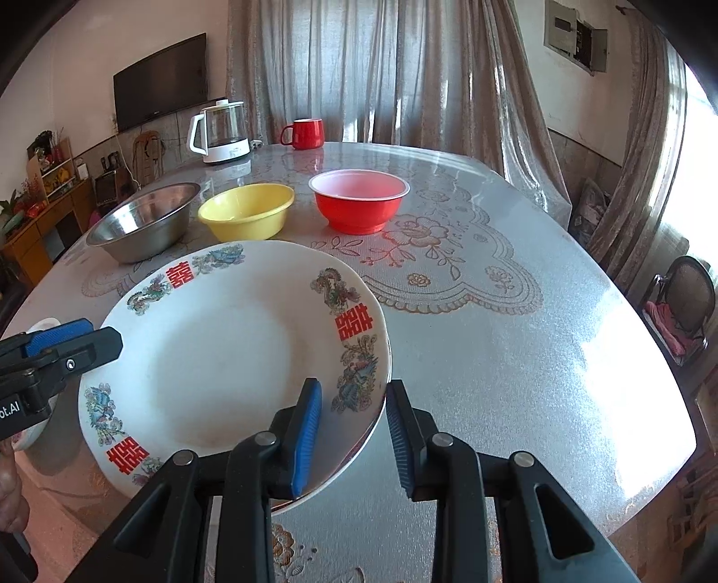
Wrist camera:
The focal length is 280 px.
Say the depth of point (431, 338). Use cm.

20.1 centimeters

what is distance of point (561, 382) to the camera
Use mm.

170 millimeters

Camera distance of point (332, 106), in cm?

142.9 centimeters

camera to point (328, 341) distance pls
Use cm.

16.6 centimeters

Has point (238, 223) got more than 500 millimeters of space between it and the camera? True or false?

False

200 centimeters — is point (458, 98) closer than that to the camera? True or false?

True

